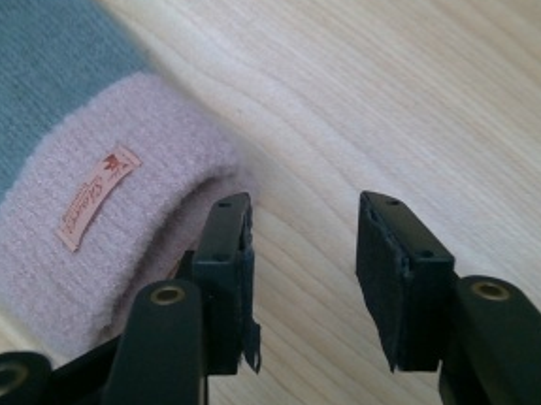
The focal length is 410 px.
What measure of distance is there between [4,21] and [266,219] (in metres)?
0.13

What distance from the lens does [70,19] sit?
0.16 meters

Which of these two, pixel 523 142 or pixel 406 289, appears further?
pixel 523 142

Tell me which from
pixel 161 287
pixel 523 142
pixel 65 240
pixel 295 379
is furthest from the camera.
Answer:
pixel 523 142

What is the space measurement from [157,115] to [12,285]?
6.5cm

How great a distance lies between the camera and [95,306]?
0.11 meters

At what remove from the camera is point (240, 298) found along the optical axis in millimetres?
74

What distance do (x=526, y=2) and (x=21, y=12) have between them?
0.21 meters

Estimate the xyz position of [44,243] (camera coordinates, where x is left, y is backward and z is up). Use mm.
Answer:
(64, -116, -12)

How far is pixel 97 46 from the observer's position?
158 millimetres

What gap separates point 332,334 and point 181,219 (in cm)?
7.1

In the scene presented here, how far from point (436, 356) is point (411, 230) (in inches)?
0.95

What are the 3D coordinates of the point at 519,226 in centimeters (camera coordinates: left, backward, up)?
(-9.6, -15.7, -0.9)

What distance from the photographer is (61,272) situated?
4.44 inches

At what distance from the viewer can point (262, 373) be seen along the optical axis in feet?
0.47

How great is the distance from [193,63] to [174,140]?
6.3cm

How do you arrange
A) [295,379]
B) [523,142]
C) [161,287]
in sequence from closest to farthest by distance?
[161,287], [295,379], [523,142]

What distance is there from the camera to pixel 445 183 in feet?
0.52

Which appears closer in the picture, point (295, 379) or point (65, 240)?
point (65, 240)

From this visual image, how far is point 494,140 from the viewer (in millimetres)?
164

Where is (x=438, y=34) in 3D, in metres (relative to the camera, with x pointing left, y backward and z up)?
(-0.072, -0.173, 0.072)

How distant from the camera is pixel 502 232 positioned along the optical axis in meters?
0.16

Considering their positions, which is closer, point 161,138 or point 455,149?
point 161,138
